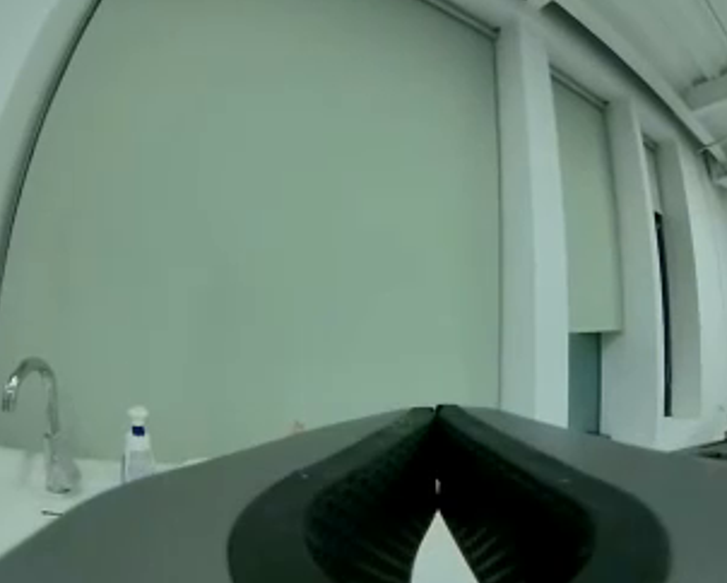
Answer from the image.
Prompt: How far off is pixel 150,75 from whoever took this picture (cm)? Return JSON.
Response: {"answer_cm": 79.8}

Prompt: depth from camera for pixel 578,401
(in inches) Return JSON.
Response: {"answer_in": 64.5}

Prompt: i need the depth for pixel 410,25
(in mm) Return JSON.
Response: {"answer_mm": 1147}

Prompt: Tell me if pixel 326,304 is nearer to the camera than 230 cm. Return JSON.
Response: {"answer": true}

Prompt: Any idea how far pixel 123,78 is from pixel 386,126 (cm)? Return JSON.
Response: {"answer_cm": 75.7}

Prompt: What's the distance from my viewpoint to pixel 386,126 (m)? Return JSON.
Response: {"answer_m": 1.082}

